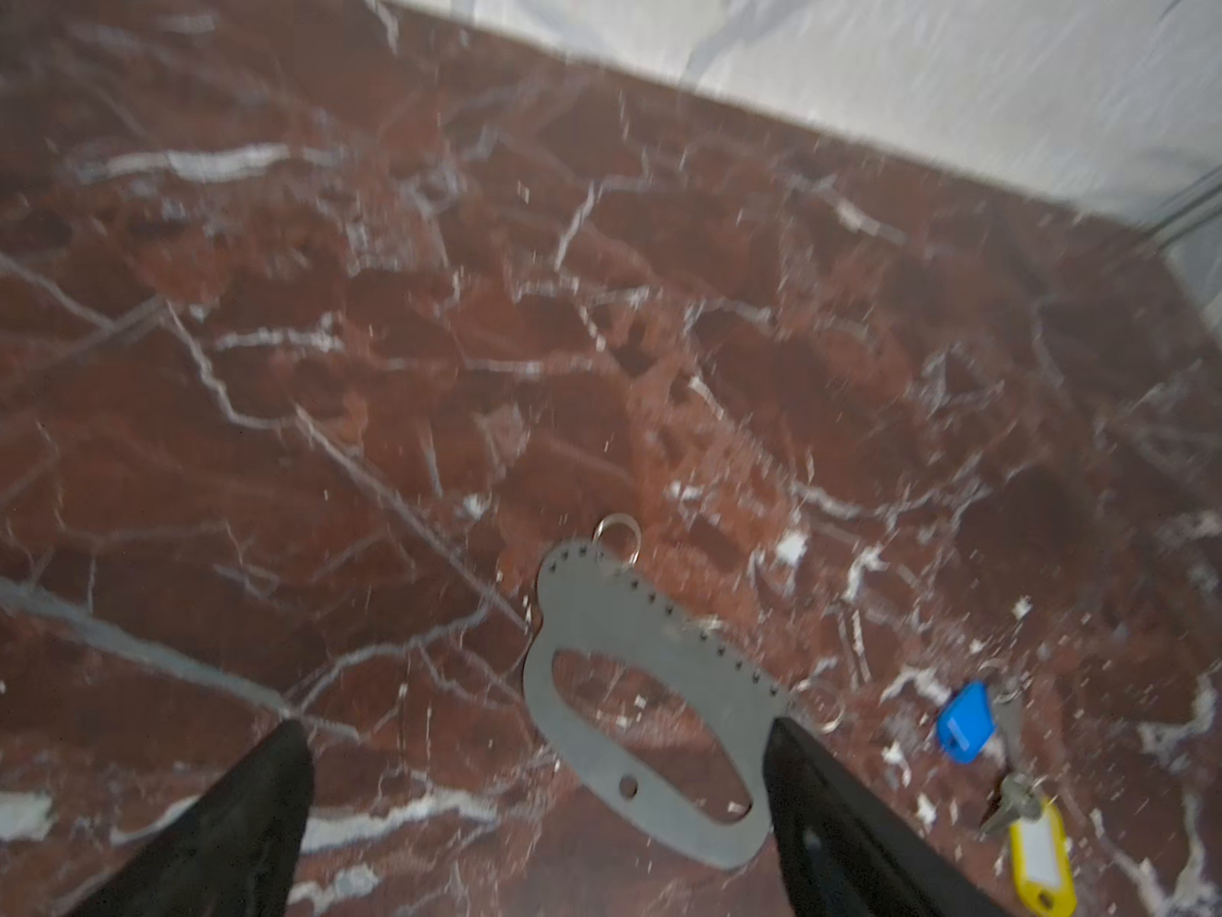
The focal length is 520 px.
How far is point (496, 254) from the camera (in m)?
0.305
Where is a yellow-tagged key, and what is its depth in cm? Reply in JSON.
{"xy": [1039, 842], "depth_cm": 24.4}
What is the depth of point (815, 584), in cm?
27.5
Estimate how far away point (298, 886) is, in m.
0.174
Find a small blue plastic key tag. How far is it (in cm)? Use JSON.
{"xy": [963, 727], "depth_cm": 26.1}
